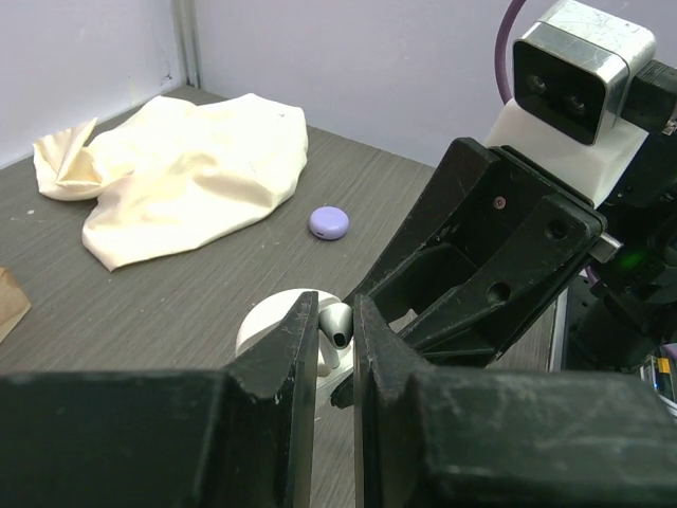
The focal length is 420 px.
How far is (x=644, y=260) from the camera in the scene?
0.831ft

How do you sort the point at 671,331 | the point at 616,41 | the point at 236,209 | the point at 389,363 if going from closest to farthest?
1. the point at 389,363
2. the point at 616,41
3. the point at 671,331
4. the point at 236,209

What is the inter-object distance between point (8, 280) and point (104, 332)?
0.297 ft

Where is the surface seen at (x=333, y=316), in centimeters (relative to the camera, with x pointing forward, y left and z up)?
(14.4, 0.2, -2.1)

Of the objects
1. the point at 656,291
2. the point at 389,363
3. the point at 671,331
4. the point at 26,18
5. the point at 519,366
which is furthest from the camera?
the point at 26,18

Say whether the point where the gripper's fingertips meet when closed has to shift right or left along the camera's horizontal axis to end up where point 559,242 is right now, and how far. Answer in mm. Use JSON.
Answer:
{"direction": "right", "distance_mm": 86}

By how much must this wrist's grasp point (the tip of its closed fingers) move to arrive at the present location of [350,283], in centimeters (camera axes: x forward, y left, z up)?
(30.9, -1.6, -1.3)

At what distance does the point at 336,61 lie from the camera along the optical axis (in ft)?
2.191

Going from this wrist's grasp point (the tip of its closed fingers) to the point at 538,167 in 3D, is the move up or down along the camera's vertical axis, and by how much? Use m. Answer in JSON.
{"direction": "up", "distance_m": 0.056}

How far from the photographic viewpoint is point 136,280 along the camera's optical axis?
1.411 ft

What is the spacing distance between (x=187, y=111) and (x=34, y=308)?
31.7 centimetres

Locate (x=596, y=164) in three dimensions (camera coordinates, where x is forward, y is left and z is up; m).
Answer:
(0.167, -0.105, 0.037)

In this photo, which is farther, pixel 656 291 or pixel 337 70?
pixel 337 70

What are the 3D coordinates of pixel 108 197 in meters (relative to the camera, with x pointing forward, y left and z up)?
(0.462, 0.259, 0.065)

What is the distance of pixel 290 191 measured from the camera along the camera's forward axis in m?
0.536

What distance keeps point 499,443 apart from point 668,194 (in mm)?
274

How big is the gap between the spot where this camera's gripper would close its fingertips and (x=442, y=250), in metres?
0.073

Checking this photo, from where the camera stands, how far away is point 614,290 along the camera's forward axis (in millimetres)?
269

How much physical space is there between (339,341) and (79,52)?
690 millimetres

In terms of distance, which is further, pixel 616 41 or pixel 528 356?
pixel 528 356

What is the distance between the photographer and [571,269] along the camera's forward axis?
172 millimetres

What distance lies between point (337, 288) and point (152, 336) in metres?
0.189

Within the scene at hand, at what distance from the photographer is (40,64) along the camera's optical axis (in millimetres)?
567

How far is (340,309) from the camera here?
0.146 m

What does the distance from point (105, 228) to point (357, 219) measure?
0.295 m

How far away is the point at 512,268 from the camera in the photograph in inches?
6.47

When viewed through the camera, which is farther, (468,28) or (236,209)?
(468,28)
